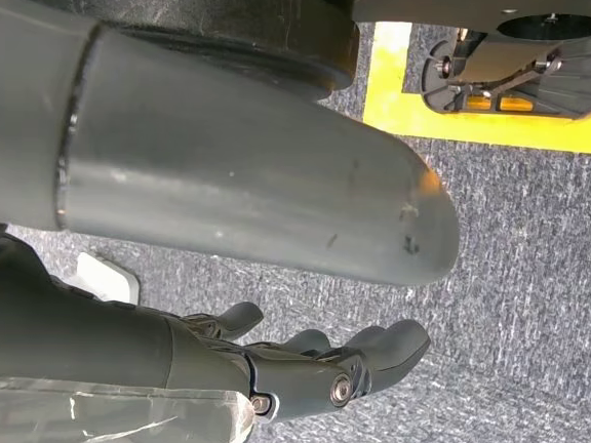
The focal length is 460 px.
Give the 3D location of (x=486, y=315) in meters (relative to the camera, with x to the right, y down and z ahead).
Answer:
(0.220, 0.108, 0.522)

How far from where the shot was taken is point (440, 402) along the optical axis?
1.856 ft

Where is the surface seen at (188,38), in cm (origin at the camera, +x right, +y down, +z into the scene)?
(-2.6, -4.4, 11.0)

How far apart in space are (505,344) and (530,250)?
4.37 inches

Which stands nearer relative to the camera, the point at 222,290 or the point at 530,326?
the point at 530,326

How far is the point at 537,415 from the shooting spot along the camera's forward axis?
1.621 feet

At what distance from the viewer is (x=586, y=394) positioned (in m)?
0.461

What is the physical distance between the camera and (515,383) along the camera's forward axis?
1.661ft

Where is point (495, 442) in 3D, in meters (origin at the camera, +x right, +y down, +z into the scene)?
(0.232, 0.257, 0.526)

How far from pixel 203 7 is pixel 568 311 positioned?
491 mm

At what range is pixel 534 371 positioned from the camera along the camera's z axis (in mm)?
492

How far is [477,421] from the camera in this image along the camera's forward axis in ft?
1.767

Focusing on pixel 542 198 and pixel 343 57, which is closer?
pixel 343 57

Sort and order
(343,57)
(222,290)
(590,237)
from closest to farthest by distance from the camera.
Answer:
(343,57), (590,237), (222,290)

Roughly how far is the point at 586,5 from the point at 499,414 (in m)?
0.484

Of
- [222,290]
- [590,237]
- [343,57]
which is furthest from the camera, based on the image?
[222,290]

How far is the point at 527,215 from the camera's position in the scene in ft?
1.592

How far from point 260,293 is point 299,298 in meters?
0.067

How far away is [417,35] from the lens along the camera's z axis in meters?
0.543

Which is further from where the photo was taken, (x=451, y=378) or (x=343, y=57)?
(x=451, y=378)

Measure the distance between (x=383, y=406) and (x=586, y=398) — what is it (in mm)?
247

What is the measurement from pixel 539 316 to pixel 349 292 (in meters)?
0.234

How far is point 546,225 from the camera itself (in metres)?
0.474
